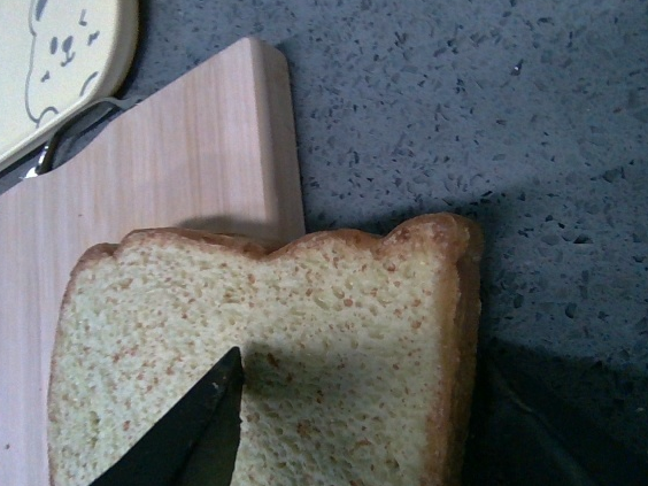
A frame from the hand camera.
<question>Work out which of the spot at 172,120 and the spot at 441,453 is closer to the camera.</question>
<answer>The spot at 441,453.</answer>
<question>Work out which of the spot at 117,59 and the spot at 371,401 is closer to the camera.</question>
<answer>The spot at 371,401.</answer>
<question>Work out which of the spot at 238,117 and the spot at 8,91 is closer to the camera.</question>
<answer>The spot at 238,117.</answer>
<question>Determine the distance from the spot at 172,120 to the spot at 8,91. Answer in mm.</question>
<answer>198 millimeters.</answer>
